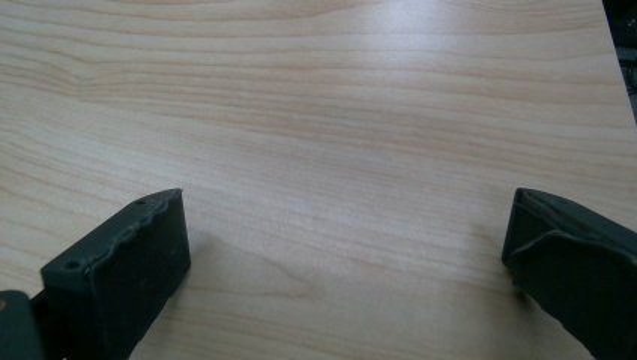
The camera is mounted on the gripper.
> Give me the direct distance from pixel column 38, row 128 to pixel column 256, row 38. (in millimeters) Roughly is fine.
89 millimeters
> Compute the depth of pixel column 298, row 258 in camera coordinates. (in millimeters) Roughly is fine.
97 millimeters
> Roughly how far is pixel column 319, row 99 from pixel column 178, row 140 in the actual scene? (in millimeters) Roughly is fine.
53 millimeters
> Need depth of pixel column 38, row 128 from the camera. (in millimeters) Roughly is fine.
119 millimeters
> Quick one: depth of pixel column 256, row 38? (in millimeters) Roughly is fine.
139 millimeters
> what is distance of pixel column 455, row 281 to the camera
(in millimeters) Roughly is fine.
94 millimeters
